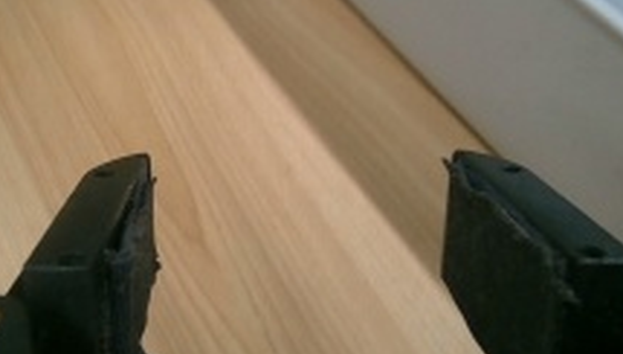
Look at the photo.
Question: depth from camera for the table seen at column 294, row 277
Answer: 0.196 m

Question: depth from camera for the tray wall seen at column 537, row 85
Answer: 0.179 m

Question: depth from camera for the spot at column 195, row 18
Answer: 0.248 m

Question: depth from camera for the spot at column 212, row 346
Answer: 0.184 m

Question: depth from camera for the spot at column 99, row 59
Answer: 0.235 m

